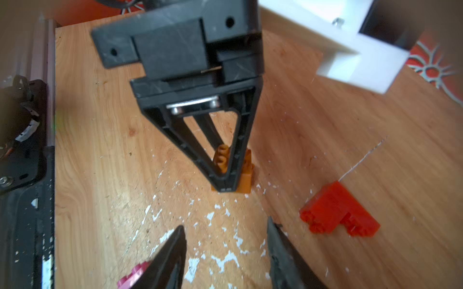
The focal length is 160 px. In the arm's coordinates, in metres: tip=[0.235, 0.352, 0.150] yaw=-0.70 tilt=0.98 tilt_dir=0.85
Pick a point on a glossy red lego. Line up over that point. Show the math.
Glossy red lego: at (333, 208)
Where the gripper would land: (223, 236)
Offset right in the image: about 0.137 m
Offset up in the image: about 0.030 m
Image right, in the arm's axes = (cos(yaw), sin(yaw)) = (cos(-0.70), sin(-0.70)) = (0.765, -0.644)
Image up, in the arm's axes = (-sin(yaw), cos(yaw)) = (0.644, 0.765)
Move = offset right * image right + offset up * image up = 0.137 * (0.765, -0.644) + 0.030 * (0.644, 0.765) = (0.124, -0.065) m
New position = tip + move = (0.235, 0.352) + (0.124, -0.065) = (0.359, 0.287) m
Length of the move = sqrt(0.124^2 + (-0.065)^2) = 0.140 m
Lined up already (within 0.02 m)? 0.140 >= 0.02, so no
